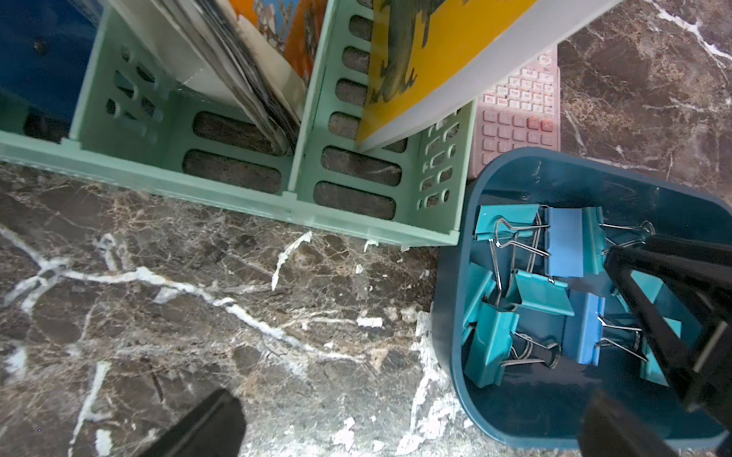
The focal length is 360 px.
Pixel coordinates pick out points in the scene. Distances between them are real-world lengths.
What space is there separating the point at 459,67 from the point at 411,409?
8.53 inches

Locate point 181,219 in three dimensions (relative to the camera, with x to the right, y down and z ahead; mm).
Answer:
(-112, -6, 236)

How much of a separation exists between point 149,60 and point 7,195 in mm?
115

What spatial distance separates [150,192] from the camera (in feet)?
0.728

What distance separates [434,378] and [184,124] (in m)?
0.230

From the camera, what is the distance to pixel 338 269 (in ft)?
0.824

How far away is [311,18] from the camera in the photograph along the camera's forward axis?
7.94 inches

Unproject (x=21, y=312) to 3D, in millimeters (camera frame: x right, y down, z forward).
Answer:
(-186, 42, 222)

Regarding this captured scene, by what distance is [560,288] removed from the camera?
267 mm

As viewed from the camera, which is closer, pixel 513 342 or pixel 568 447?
pixel 568 447

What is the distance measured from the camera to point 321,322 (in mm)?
248

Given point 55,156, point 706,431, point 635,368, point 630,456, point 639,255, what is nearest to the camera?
point 630,456

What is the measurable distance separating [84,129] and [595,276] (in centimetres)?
33.0

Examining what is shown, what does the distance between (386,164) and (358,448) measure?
183mm

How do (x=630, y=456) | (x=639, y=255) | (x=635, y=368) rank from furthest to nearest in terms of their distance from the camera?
(x=635, y=368), (x=639, y=255), (x=630, y=456)

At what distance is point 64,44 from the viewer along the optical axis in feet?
0.672

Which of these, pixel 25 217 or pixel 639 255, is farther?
pixel 25 217

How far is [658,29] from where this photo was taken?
12.37 inches

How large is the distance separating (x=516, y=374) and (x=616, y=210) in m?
0.150

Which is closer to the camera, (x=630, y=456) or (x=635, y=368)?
(x=630, y=456)

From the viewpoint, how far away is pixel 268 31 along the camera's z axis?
0.159 meters

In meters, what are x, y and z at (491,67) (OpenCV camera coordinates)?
(0.045, -0.054, 0.119)

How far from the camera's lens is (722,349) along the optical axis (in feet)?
0.437
